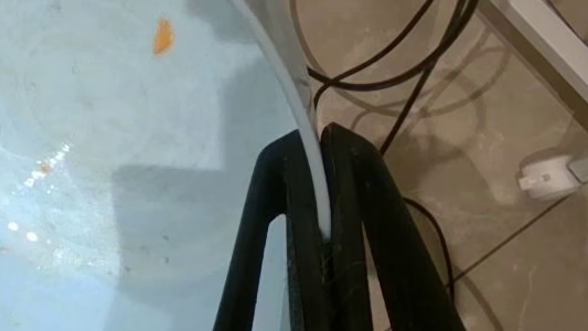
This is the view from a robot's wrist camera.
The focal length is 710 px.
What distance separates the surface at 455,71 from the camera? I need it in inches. 27.8 in
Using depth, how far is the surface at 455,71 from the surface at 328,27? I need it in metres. 0.132 m
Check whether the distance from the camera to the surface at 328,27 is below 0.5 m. No
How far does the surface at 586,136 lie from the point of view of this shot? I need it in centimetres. 69.7 cm
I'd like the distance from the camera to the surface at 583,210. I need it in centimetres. 68.6 cm
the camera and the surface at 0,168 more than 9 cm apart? Yes
